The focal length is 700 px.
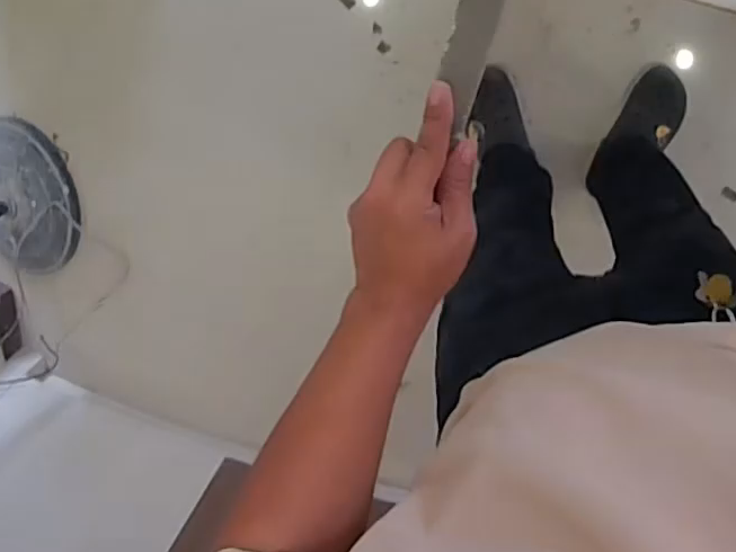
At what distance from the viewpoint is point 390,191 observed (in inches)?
17.08

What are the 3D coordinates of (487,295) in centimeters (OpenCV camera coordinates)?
(11.7, 1.9, 67.9)

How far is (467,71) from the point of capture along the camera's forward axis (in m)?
0.411

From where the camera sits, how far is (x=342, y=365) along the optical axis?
17.65 inches

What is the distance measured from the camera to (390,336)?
446 mm

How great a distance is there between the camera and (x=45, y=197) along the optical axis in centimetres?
153.4

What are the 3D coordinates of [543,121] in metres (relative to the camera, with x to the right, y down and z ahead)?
(0.306, -0.268, 1.165)

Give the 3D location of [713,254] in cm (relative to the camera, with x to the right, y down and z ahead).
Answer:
(38.0, -1.5, 70.7)

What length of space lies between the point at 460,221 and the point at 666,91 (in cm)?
81.5

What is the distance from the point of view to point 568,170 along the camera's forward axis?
1.176 m

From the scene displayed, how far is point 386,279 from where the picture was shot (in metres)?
0.446

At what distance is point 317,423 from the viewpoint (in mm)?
429

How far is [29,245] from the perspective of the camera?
1.606 meters
